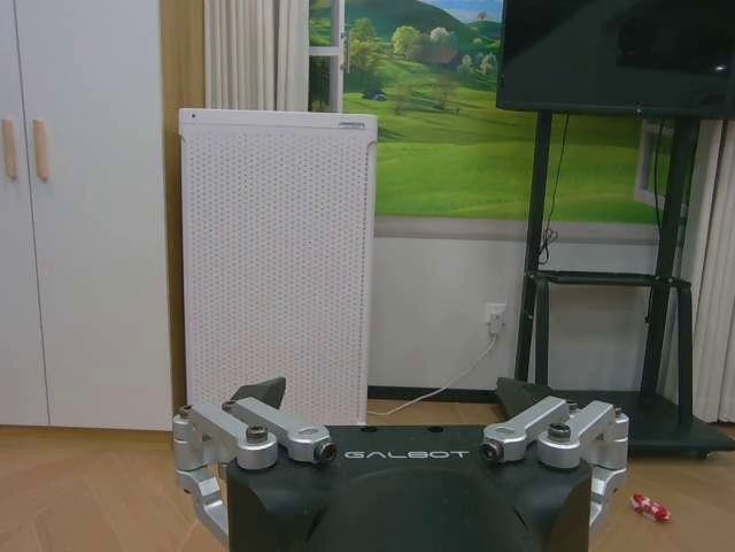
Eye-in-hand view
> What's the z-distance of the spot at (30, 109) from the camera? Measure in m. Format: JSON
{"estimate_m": 1.31}
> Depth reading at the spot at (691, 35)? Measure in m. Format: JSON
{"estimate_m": 1.48}
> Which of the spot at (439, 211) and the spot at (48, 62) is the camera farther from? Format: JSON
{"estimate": "spot at (439, 211)"}
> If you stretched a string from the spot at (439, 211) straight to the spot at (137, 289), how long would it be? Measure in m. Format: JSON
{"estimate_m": 1.13}
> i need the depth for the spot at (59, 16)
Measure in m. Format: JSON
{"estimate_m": 1.27}
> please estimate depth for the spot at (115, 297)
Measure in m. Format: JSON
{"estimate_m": 1.40}
